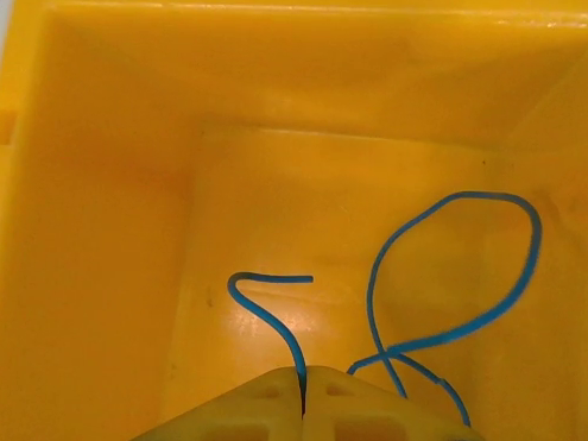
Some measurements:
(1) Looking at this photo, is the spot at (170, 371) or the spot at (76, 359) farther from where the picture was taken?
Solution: the spot at (170, 371)
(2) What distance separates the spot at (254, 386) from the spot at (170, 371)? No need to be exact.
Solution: 0.09 m
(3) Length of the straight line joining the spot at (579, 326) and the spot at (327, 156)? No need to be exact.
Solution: 0.09 m
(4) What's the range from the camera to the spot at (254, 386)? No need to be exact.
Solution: 0.08 m
